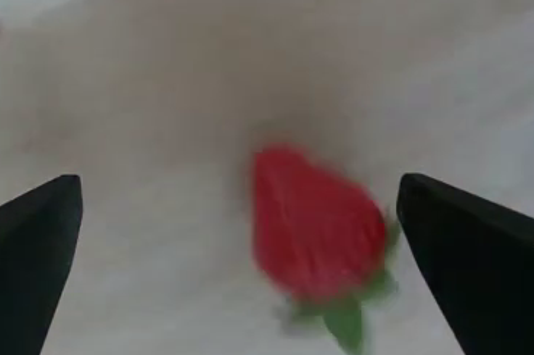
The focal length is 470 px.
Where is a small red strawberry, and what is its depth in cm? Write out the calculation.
Location: (317, 235)
Edge pixels: (287, 295), (352, 180)
Apparent size = sqrt((352 - 287)**2 + (295 - 180)**2) = 132 px
Real size ~ 3.1 cm
Depth = focal length * real size / apparent size = 470 * 3.1 / 132 = 11.0 cm
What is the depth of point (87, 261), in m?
0.13
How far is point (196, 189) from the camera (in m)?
0.12
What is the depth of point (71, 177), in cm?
10.5
